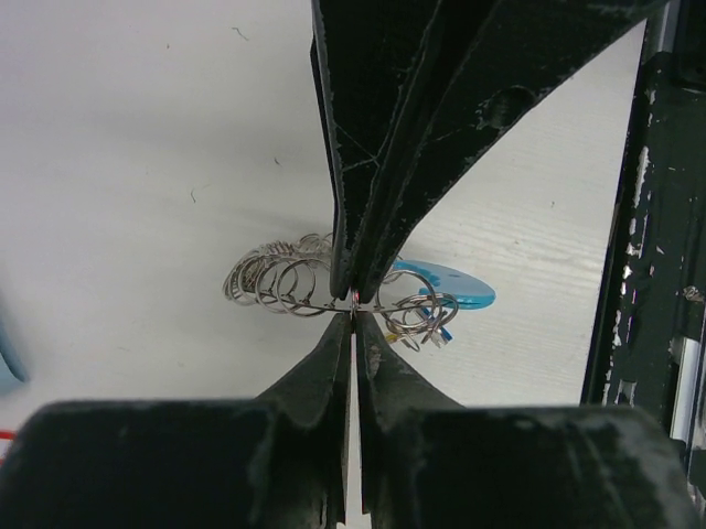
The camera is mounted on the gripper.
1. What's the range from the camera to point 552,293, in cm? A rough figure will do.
It's 30 cm away.
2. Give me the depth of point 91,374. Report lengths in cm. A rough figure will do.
Looks like 31 cm.
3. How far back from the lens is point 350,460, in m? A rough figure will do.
I'd say 0.08 m.
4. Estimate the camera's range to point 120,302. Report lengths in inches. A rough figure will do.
Estimated at 12 in.
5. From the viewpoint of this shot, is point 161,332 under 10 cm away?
No
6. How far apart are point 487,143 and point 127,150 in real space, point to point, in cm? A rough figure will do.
Somewhere around 33 cm.
